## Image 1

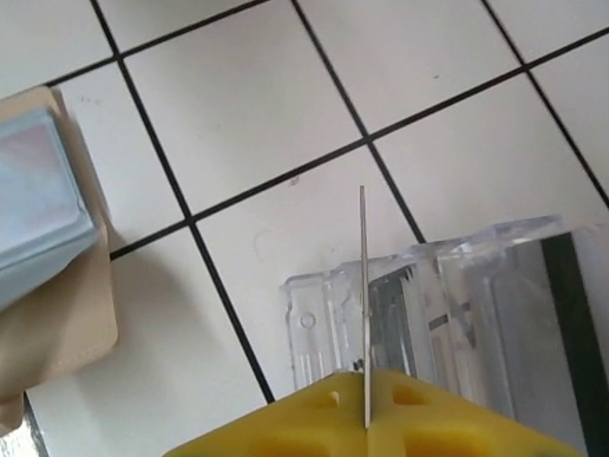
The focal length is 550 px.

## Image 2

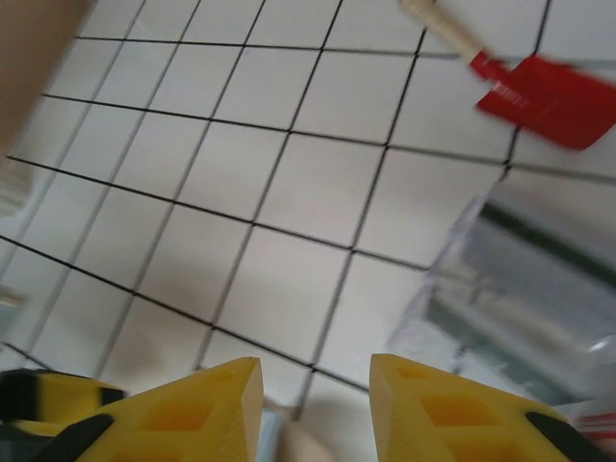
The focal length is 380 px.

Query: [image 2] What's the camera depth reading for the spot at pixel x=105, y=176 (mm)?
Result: About 440 millimetres.
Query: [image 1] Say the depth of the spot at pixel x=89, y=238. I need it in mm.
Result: About 274 millimetres.
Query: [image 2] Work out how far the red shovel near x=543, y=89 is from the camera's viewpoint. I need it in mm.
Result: About 298 millimetres.
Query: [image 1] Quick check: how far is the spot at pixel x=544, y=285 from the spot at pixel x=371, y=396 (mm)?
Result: About 113 millimetres.
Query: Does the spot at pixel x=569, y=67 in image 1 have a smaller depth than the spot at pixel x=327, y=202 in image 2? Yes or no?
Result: Yes.
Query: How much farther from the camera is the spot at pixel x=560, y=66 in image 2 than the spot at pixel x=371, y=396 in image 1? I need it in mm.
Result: 220 millimetres.
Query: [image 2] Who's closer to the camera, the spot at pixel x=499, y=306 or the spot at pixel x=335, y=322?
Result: The spot at pixel x=499, y=306.
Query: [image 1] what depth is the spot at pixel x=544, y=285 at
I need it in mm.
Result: About 172 millimetres.
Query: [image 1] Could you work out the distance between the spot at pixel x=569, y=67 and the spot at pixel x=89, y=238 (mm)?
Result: About 270 millimetres.
